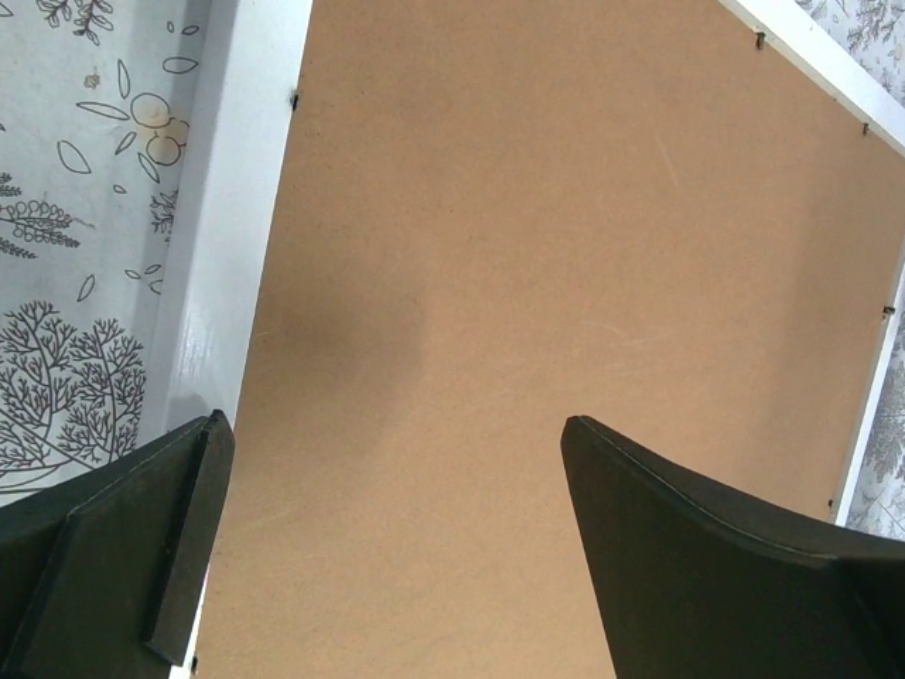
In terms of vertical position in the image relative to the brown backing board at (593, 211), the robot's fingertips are further down.
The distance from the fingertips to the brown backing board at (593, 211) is 12.4 cm.
